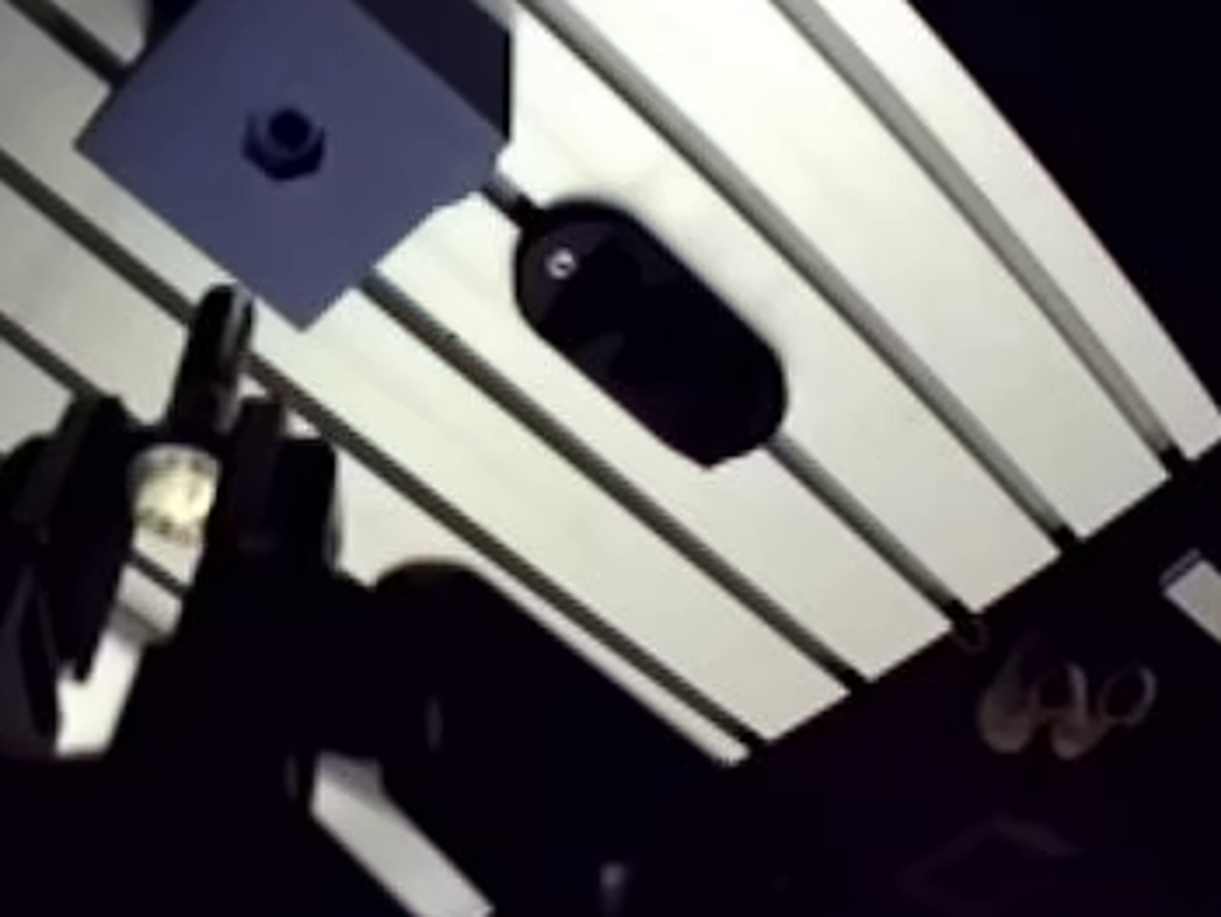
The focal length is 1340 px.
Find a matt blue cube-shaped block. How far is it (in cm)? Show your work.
Pixel: (298, 127)
Opposite edges: (189, 0), (438, 208)
Size in pixels = sqrt((438 - 189)**2 + (208 - 0)**2) = 324 px
Physical size ~ 7.5 cm
Distance from the camera = focal length * physical size / size in pixels = 1340 * 7.5 / 324 = 31.0 cm
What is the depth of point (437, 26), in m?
0.32
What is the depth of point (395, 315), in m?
0.42
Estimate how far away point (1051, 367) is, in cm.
40.4
